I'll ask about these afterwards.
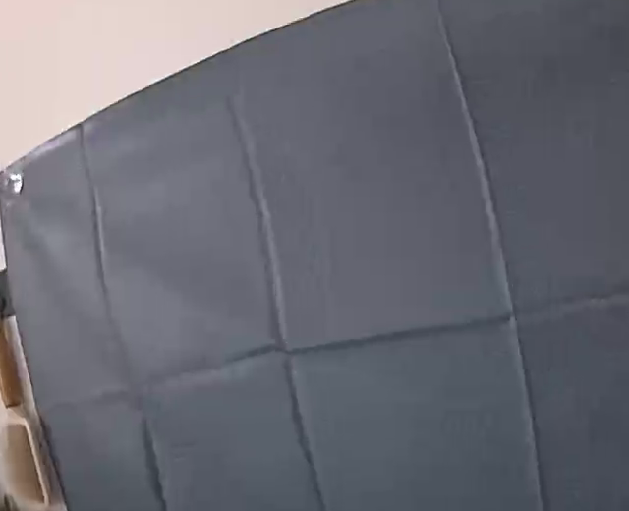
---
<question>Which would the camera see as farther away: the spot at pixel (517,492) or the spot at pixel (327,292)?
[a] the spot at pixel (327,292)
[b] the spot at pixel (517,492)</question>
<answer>[a] the spot at pixel (327,292)</answer>
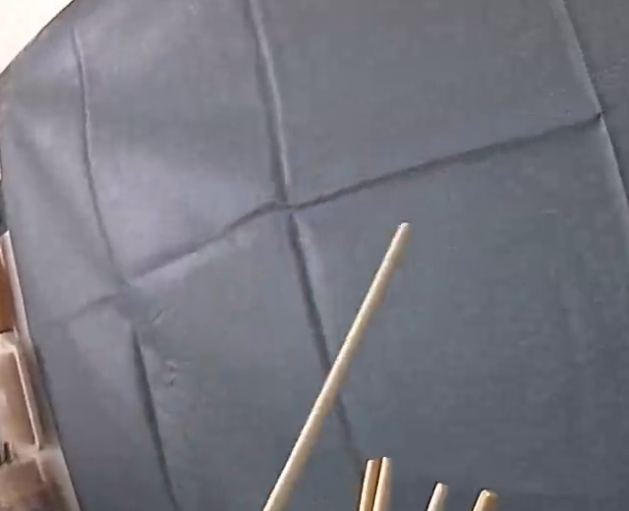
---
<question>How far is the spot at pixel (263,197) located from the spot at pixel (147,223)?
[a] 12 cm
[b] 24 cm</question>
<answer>[a] 12 cm</answer>
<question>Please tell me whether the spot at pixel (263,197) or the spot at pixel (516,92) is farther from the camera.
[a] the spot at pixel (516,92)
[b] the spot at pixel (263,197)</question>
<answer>[b] the spot at pixel (263,197)</answer>
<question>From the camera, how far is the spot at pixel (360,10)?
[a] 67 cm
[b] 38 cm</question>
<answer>[b] 38 cm</answer>
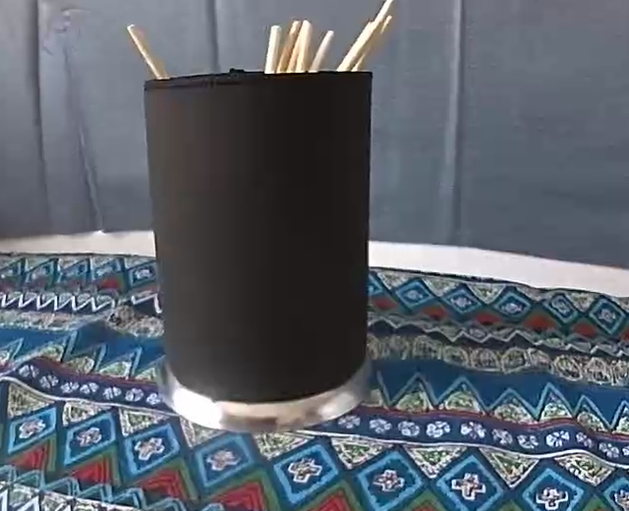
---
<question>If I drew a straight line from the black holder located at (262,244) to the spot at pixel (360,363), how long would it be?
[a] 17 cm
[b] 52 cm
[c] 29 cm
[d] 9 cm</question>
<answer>[d] 9 cm</answer>
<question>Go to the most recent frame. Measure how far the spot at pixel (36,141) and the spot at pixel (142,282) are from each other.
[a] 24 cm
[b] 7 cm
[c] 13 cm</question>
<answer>[a] 24 cm</answer>
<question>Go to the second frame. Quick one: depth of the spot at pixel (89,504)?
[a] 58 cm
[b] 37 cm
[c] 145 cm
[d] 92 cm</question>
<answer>[a] 58 cm</answer>
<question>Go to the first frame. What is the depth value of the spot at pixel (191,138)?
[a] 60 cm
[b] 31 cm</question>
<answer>[a] 60 cm</answer>
